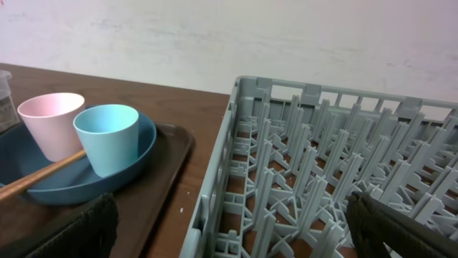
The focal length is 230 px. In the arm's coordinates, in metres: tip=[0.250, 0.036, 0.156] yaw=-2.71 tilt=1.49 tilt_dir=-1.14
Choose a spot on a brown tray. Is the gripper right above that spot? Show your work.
Brown tray: pixel (140, 198)
Going straight down, the gripper lands: below the picture
Error right in the picture ≈ -0.106 m
Error up in the picture ≈ 0.152 m
Picture right, in the arm's axes = (cos(yaw), sin(yaw)) = (cos(-2.71), sin(-2.71)) = (-0.908, -0.418)
Picture up, in the arm's axes = (-sin(yaw), cos(yaw)) = (0.418, -0.908)
Move = error right × picture right + error up × picture up = -0.106 × (-0.908, -0.418) + 0.152 × (0.418, -0.908) = (0.160, -0.094) m
Goal = tip + move = (0.250, 0.036) + (0.160, -0.094) = (0.410, -0.058) m
Length of the move = √(0.160² + (-0.094)²) = 0.186 m
Lined up (within 0.02 m)? 0.186 ≥ 0.02, so no
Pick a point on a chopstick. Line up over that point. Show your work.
Chopstick: pixel (21, 185)
Going straight down, the gripper lands: below the picture
Error right in the picture ≈ -0.202 m
Error up in the picture ≈ 0.105 m
Picture right, in the arm's axes = (cos(yaw), sin(yaw)) = (cos(-2.71), sin(-2.71)) = (-0.908, -0.418)
Picture up, in the arm's axes = (-sin(yaw), cos(yaw)) = (0.418, -0.908)
Move = error right × picture right + error up × picture up = -0.202 × (-0.908, -0.418) + 0.105 × (0.418, -0.908) = (0.227, -0.011) m
Goal = tip + move = (0.250, 0.036) + (0.227, -0.011) = (0.477, 0.025) m
Length of the move = √(0.227² + (-0.011)²) = 0.227 m
Lined up before moving (within 0.02 m)? 0.227 ≥ 0.02, so no
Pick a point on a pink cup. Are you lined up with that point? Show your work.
Pink cup: pixel (58, 142)
Going straight down, the gripper lands: below the picture
Error right in the picture ≈ -0.224 m
Error up in the picture ≈ 0.193 m
Picture right, in the arm's axes = (cos(yaw), sin(yaw)) = (cos(-2.71), sin(-2.71)) = (-0.908, -0.418)
Picture up, in the arm's axes = (-sin(yaw), cos(yaw)) = (0.418, -0.908)
Move = error right × picture right + error up × picture up = -0.224 × (-0.908, -0.418) + 0.193 × (0.418, -0.908) = (0.284, -0.082) m
Goal = tip + move = (0.250, 0.036) + (0.284, -0.082) = (0.534, -0.046) m
Length of the move = √(0.284² + (-0.082)²) = 0.296 m
Lined up (within 0.02 m)? 0.296 ≥ 0.02, so no
